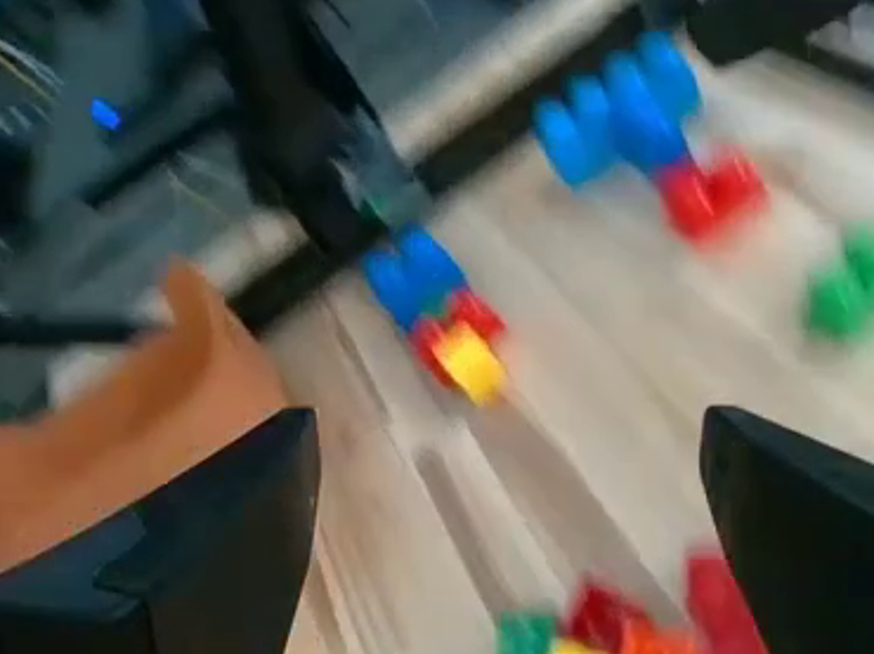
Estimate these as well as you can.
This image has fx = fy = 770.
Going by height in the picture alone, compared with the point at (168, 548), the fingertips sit higher.
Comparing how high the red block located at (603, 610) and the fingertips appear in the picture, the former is lower.
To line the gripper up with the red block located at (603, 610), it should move 67 mm to the right and 221 mm down.
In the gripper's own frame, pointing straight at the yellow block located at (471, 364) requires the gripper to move down.
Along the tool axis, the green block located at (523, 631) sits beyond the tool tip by 216 mm.
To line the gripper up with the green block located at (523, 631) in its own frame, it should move 28 mm to the right and 242 mm down.
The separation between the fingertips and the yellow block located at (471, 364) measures 416 mm.
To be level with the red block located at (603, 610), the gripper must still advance 208 mm.
